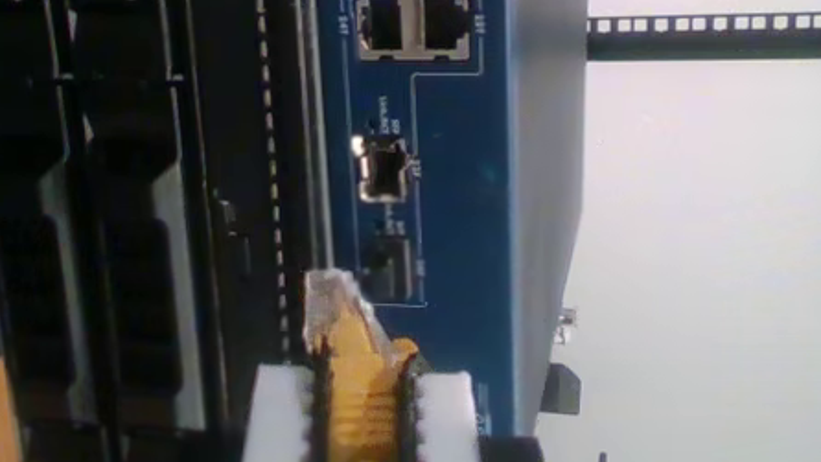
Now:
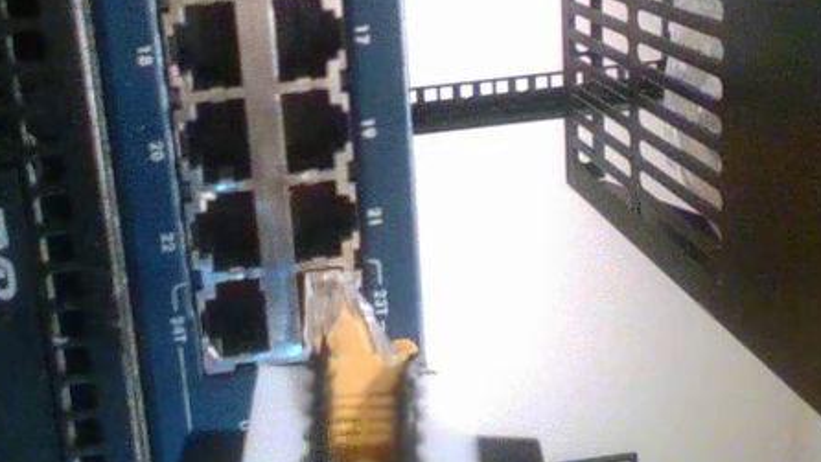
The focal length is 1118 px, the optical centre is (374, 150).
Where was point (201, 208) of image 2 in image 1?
out of view
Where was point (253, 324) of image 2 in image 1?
[392, 30]
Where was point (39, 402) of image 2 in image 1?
[248, 48]
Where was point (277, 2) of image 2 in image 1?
out of view
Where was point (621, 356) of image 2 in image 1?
out of view
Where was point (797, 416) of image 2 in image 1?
out of view
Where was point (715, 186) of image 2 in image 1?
out of view
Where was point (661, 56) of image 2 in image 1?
out of view
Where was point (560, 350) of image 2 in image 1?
out of view
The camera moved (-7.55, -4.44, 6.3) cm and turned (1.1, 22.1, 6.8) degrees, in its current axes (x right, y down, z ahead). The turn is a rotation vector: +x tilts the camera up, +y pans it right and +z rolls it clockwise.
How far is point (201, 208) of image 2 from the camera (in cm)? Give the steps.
Match in image 1: out of view, so can't triangulate
Depth by eye ≈ 16.6 cm
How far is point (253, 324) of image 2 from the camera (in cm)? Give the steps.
Match in image 1: (392, 30)
Lens distortion: small
With the camera's turn undone = (392, 30) rotated by (-1.1, -22.1, -6.8) degrees = (-72, 70)
Shift in x = -72 - 253 = -325 px
Pixels from centre = -72 - 374 = -446 px
Depth = (focal length × move right - pixels from centre × move ahead) / shift = (1118 × (-7.55) - (-446) × 6.3) / (-325) = (-8440.9 - (-2809.8)) / (-325) = -5631.1 / (-325) = 17.3 cm
